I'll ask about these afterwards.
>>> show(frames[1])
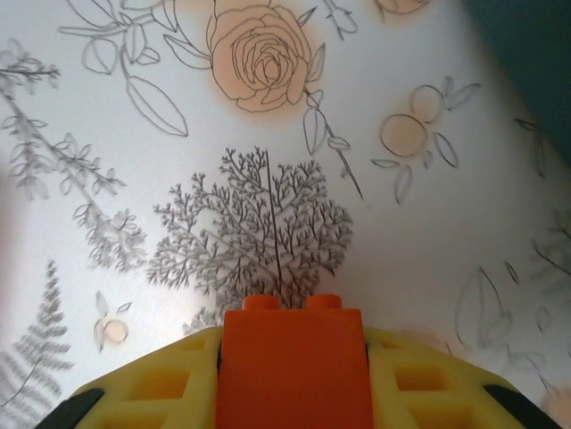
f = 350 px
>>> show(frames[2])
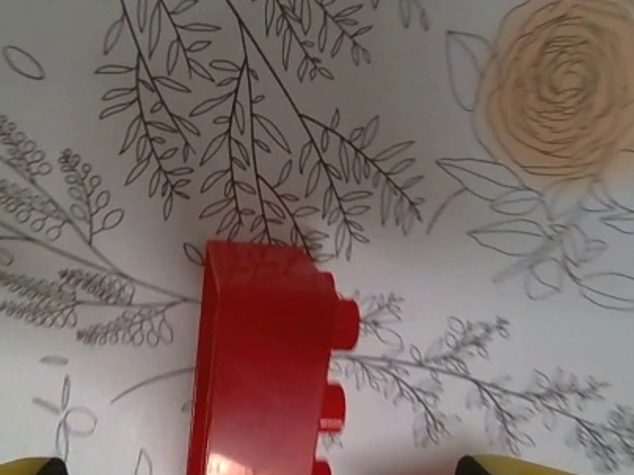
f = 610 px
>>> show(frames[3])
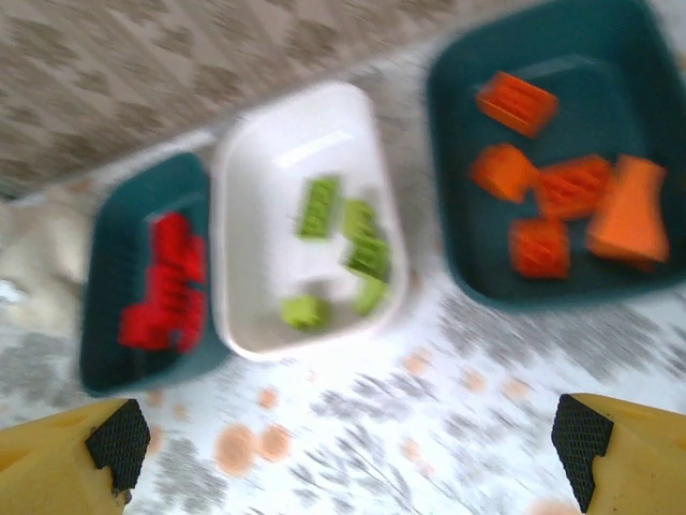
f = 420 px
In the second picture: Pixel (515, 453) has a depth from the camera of six inches.
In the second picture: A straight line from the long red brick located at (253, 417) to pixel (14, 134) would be three inches long.
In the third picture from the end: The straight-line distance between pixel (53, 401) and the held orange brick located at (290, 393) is four inches.
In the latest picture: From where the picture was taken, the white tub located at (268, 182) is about eighteen inches away.
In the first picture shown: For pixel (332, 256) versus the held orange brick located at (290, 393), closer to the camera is the held orange brick located at (290, 393).
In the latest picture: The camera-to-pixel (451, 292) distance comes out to thirteen inches.
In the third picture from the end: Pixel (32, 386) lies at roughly four inches from the camera.
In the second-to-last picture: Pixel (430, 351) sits five inches from the camera.
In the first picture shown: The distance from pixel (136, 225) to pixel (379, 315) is three inches.
